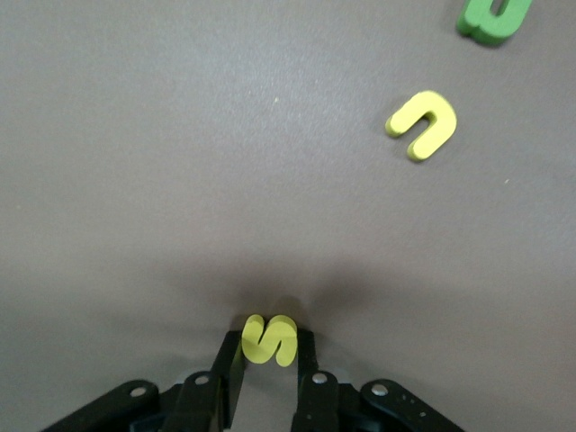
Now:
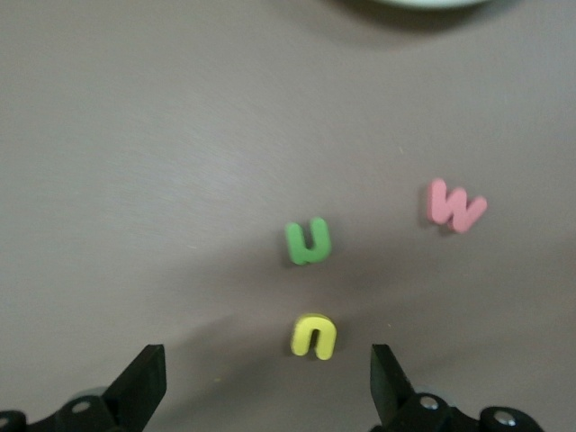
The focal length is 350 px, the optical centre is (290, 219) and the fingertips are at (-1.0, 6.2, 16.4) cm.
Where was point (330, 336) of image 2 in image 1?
[444, 130]
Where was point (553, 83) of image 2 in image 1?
out of view
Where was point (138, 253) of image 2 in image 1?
out of view
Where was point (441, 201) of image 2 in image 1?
out of view
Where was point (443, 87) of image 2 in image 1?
out of view
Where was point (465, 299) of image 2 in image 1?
out of view
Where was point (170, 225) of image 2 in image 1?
out of view
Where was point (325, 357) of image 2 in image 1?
[422, 154]
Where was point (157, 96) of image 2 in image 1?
out of view
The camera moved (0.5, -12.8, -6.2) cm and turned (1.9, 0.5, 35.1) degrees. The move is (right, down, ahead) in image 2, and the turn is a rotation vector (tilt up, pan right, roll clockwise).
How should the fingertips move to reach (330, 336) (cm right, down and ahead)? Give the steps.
Same point in image 1: (444, 130)
Lens distortion: small
Corrected for the turn = (444, 130) rotated by (-1.9, -0.5, -35.1) degrees = (364, 72)
Disparity in y = 72 - 336 = -264 px
Pixels from centre = 72 - 219 = -147 px
Depth = (focal length · move down - pixels from centre · move ahead) / disparity = (350 · (-12.8) - (-147) · (-6.2)) / (-264) = (-4480 - 911.4) / (-264) = -5391.4 / (-264) = 20.4 cm
Right of the camera = (x - centre x) · depth / focal length = (330 - 290) · 20.4 / 350 = 2.3 cm
Down from the camera = (y - centre y) · depth / focal length = (336 - 219) · 20.4 / 350 = 6.8 cm
From the fingertips = (right, down, depth) - fingertips = (2.3, 6.8, 20.4) - (-1.0, 6.2, 16.4) = (3.3, 0.6, 4.0) cm
Is that point where the fingertips would close? no
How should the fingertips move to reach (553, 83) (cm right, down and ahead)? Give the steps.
Same point in image 1: out of view, so can't triangulate
Depth by eye ≈ 21.6 cm
Right of the camera ≈ 16.4 cm
Down from the camera ≈ -8.5 cm
From the fingertips = (right, down, depth) - fingertips = (16.4, -8.5, 21.6) - (-1.0, 6.2, 16.4) = (17.4, -14.7, 5.2) cm
Is that point where the fingertips would close? no
